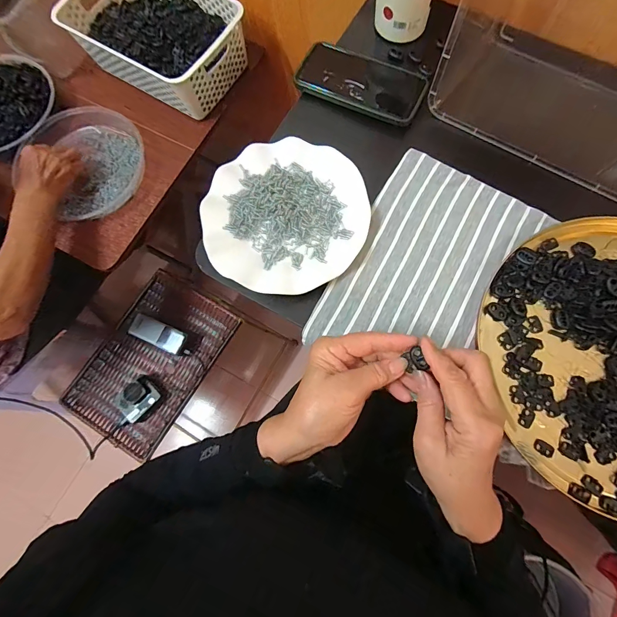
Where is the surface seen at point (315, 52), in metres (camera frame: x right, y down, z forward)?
(0.012, -0.354, 0.453)

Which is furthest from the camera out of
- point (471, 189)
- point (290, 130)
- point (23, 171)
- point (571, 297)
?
point (23, 171)

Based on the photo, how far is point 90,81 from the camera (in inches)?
28.09

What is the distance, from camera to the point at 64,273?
775mm

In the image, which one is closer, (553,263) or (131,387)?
(553,263)

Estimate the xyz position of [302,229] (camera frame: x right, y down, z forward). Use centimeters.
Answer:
(-0.4, -9.2, 39.0)

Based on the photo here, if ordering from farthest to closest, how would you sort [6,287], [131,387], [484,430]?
[131,387] > [6,287] > [484,430]

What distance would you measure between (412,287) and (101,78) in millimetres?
778

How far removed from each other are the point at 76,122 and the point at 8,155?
0.452 feet

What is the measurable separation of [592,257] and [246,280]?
0.38m

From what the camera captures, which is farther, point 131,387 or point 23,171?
point 131,387

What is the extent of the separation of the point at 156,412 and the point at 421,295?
2.245 ft

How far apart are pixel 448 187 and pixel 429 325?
0.17 meters

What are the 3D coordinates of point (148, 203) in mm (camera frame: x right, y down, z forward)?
(-300, -203, 668)

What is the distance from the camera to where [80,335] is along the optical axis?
3.133ft

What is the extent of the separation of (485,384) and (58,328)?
924 millimetres

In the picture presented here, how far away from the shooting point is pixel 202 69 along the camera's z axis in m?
0.61

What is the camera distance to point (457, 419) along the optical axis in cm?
25.6

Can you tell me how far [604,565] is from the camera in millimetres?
917

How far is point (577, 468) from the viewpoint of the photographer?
317mm

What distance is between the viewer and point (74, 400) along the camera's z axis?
82.8 cm

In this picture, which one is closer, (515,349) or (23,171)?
(515,349)

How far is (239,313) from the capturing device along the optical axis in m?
1.19
